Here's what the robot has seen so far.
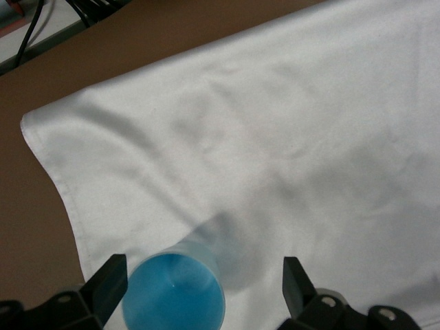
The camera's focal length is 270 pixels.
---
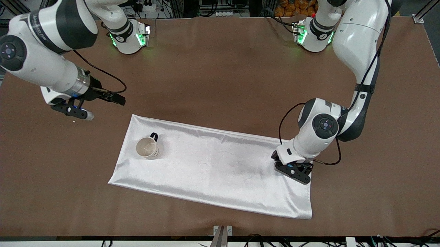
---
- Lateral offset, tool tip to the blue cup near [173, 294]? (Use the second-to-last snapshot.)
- left: 1.5 in
